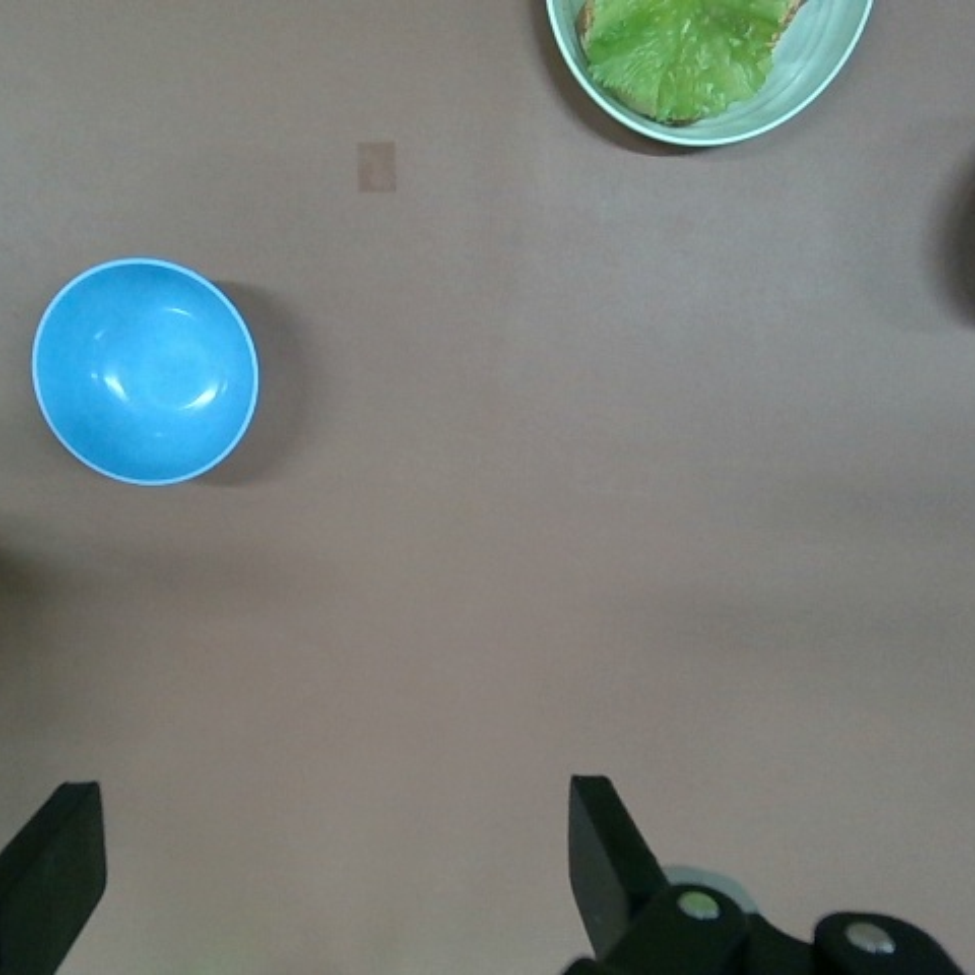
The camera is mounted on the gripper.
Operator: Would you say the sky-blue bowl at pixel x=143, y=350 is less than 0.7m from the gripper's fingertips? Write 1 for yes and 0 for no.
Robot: 1
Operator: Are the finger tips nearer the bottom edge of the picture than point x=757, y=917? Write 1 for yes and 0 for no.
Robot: 0
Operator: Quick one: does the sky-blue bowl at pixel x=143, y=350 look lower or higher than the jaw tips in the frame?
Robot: higher
